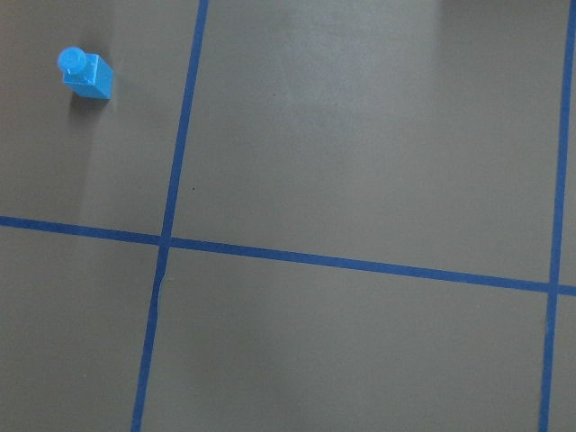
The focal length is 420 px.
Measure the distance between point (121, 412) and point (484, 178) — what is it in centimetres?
43.8

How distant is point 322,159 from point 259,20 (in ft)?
0.545

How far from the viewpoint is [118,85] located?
43.8cm

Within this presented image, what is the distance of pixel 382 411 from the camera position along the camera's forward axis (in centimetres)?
41.3

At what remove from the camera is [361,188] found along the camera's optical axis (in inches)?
17.03

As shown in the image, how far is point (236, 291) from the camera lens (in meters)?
0.421

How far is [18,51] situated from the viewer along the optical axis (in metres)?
0.439

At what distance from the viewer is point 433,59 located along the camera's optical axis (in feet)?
1.465

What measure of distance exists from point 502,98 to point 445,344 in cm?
26.6

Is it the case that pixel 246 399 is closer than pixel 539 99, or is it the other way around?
pixel 246 399

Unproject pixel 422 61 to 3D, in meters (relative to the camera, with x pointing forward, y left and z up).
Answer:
(0.446, -0.143, 0.164)

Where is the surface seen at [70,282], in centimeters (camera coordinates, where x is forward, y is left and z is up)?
(41.8, 22.0, -6.8)

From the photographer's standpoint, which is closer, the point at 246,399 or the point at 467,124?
the point at 246,399

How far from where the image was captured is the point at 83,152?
430mm

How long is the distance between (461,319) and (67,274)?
40.0cm

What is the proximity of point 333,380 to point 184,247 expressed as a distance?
0.200 meters

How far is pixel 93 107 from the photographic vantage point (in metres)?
0.435

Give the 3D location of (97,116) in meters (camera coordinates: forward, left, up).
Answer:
(0.434, 0.200, 0.102)

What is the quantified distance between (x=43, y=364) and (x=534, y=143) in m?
0.551

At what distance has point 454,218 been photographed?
432 mm

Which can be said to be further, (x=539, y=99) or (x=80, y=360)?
(x=539, y=99)
